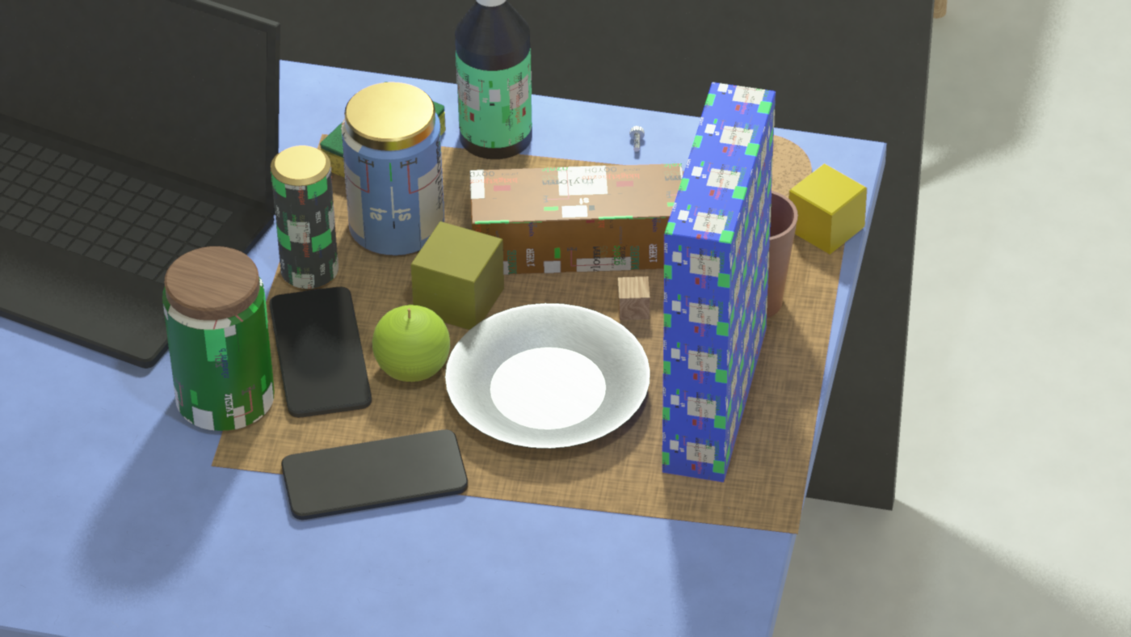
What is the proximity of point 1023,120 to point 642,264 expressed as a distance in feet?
4.710

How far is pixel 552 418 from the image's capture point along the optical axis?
2.998 metres

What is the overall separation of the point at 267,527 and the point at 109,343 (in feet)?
0.863

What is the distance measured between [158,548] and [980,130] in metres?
1.827

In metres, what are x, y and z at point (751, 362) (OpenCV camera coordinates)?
(0.163, 0.039, 3.012)

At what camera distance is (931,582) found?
388.2cm

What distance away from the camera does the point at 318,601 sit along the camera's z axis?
9.367 feet

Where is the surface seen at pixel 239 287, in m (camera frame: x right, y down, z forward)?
(-0.276, -0.026, 2.912)

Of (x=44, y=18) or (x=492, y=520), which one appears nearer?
(x=492, y=520)

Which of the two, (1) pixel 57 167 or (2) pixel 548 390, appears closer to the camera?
(2) pixel 548 390

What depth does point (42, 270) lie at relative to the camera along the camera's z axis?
313.2 centimetres

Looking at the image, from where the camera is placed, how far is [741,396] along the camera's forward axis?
2974 mm

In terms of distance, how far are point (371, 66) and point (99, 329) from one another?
689 millimetres

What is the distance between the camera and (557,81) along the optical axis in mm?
3626

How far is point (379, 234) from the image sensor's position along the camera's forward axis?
3.133 m

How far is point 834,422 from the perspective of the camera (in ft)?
12.741

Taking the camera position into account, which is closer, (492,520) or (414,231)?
(492,520)
